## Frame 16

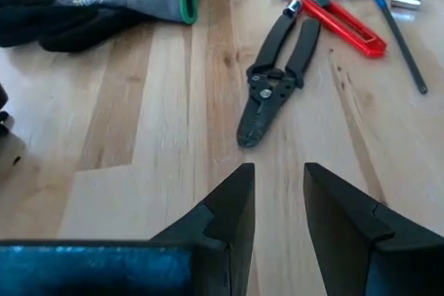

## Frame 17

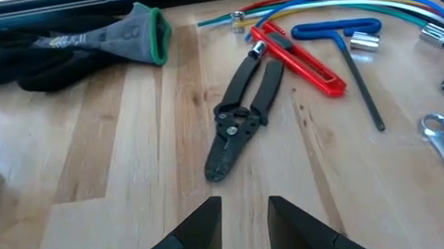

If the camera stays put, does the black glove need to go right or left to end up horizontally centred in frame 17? right
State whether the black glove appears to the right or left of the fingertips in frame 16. left
